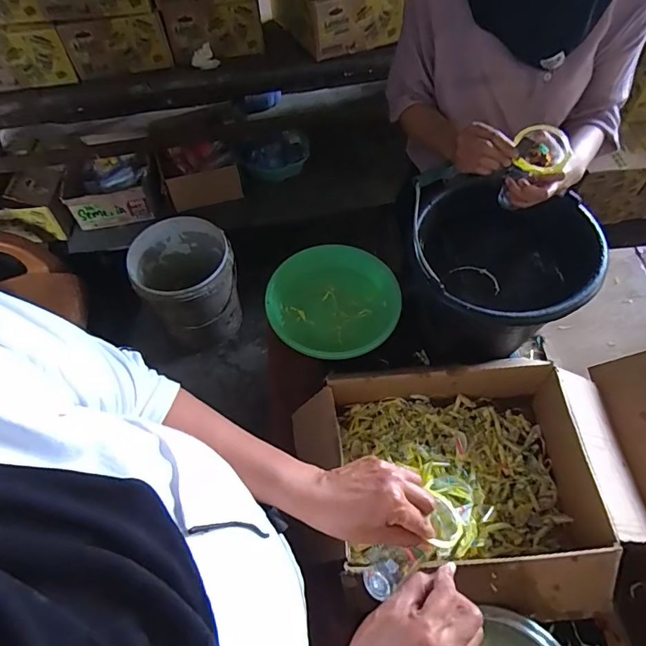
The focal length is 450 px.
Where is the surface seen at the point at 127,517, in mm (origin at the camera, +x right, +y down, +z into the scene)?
(-97, 96, 225)

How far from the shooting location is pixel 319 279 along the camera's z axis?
2.830 ft

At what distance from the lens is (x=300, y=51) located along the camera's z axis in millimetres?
1161

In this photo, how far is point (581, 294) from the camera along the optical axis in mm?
603

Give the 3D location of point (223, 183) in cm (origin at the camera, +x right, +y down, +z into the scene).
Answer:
(-33.0, -46.3, 151.0)

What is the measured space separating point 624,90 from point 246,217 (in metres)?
1.172

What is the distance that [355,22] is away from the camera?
3.615 feet

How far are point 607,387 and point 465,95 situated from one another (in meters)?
0.506

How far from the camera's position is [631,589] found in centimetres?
63.8

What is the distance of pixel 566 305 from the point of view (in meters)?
0.601

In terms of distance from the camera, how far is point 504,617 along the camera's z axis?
1.824 feet

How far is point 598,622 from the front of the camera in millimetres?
600

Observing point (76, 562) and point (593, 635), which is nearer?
point (76, 562)

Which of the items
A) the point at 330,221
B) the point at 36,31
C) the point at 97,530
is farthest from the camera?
the point at 330,221

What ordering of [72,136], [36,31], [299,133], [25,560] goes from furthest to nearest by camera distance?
[299,133]
[72,136]
[36,31]
[25,560]

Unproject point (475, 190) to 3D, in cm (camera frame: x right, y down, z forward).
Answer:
(23.7, -20.5, 70.3)

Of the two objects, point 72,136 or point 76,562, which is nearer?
point 76,562

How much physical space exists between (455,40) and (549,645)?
83.8cm

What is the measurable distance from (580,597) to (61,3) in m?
1.414

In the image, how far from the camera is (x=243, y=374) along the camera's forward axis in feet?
5.237

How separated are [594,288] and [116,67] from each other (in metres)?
1.186

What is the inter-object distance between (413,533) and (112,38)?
1218mm

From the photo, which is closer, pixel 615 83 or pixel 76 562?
pixel 76 562
